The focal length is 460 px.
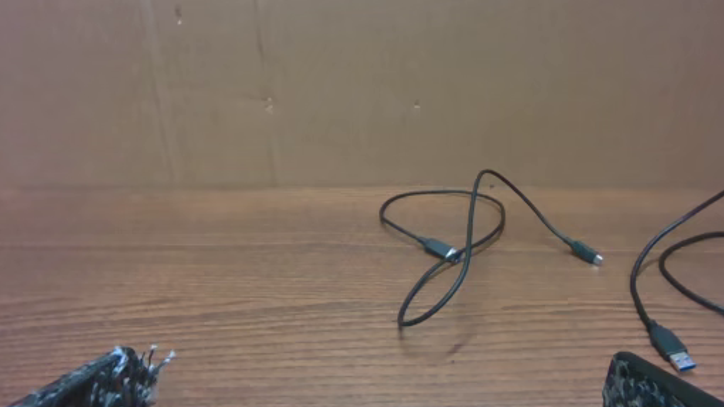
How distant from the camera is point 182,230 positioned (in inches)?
21.63

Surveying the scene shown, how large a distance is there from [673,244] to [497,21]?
0.317m

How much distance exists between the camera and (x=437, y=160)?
61.9 cm

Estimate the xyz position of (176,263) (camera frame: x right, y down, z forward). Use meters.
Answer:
(-0.191, 0.062, 0.484)

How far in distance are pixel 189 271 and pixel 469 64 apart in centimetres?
39.9

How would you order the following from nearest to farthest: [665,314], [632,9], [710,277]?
1. [665,314]
2. [710,277]
3. [632,9]

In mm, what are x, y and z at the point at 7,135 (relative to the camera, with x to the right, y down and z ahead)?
(-493, -95, 659)

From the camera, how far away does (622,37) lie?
53.2 centimetres

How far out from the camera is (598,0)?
519mm

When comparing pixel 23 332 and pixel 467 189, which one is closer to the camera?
pixel 23 332

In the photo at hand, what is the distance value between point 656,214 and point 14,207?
82.0 cm

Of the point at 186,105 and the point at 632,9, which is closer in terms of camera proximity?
the point at 632,9

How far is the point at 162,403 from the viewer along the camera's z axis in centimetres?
32.0

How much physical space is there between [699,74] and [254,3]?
0.547 meters

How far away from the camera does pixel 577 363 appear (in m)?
0.330

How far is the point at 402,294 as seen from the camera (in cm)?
41.7

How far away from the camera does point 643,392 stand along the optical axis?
0.080 meters
